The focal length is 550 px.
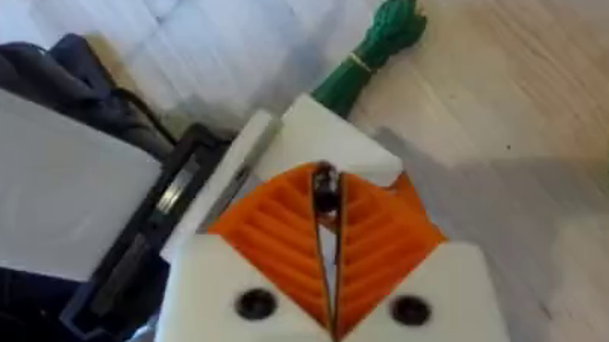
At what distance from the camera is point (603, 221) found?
0.350 m

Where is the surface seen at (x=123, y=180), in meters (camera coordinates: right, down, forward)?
(-0.068, 0.004, 0.212)

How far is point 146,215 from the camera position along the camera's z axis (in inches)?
8.63

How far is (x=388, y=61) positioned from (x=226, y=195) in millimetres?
209

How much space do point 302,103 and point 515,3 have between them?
0.207 metres

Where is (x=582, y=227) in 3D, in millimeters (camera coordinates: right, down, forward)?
(180, 37, 354)

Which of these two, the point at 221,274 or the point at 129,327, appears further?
the point at 129,327

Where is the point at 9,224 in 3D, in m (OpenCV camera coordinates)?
(-0.100, 0.018, 0.191)

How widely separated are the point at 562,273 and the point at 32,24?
453mm

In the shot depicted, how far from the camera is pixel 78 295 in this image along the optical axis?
9.00 inches

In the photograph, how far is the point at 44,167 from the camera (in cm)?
19.1

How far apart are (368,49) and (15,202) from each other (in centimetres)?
24.2

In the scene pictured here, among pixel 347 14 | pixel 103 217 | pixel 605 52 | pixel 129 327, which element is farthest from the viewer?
pixel 347 14

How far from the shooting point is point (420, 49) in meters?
0.380

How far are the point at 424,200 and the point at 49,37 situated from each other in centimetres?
33.4

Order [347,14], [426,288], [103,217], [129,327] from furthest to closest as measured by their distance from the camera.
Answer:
[347,14]
[129,327]
[103,217]
[426,288]

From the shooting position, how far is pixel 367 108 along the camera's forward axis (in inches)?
15.42

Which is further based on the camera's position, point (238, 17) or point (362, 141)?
point (238, 17)

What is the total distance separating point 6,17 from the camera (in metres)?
0.477

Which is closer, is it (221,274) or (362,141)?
(221,274)

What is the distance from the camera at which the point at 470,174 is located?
37.3 cm

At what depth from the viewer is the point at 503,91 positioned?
365 mm

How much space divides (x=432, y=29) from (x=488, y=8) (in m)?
0.039
